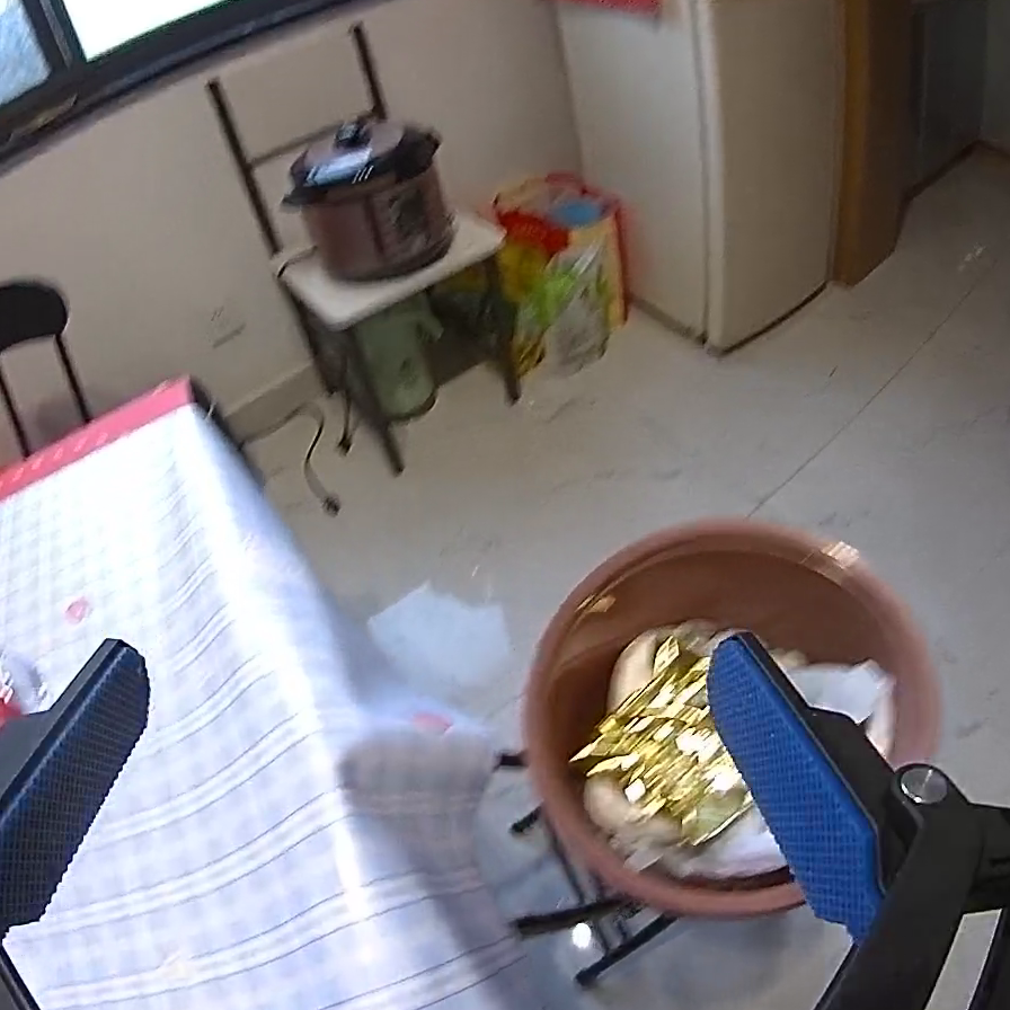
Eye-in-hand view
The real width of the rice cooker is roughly 25 cm.
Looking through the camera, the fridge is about 116 cm away.
